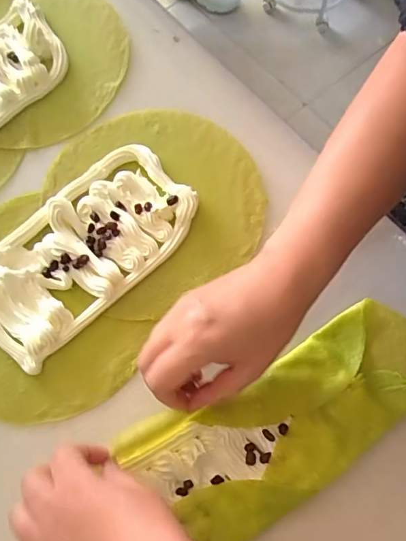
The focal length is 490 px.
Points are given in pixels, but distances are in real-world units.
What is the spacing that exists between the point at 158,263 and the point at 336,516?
0.841 feet

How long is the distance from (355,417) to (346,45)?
70.67 inches

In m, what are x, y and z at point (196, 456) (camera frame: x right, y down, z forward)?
(-0.007, 0.145, 0.362)

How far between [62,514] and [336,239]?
25.0 centimetres

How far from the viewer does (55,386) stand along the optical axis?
1.289ft

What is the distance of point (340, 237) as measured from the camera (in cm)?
34.8

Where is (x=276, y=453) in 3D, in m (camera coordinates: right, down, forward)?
(0.054, 0.143, 0.367)

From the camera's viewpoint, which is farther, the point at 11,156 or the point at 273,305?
the point at 11,156

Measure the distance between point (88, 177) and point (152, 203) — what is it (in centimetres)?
6.8

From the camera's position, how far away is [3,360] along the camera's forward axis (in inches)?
15.73

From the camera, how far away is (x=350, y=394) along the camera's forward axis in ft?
1.270

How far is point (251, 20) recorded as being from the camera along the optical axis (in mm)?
1870

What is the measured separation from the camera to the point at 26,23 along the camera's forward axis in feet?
1.651

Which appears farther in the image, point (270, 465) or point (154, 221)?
point (154, 221)

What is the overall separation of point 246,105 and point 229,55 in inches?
57.09

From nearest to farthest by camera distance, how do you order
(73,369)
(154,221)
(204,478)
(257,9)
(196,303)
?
(196,303)
(204,478)
(73,369)
(154,221)
(257,9)

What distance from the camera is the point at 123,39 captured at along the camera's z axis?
53.2cm

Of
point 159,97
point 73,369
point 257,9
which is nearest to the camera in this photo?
point 73,369

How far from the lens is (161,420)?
0.354 m

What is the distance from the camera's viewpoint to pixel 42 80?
49.5 cm

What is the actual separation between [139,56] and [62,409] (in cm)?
37.3

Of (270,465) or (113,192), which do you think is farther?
(113,192)

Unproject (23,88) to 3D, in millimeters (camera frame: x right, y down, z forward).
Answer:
(-180, -175, 485)
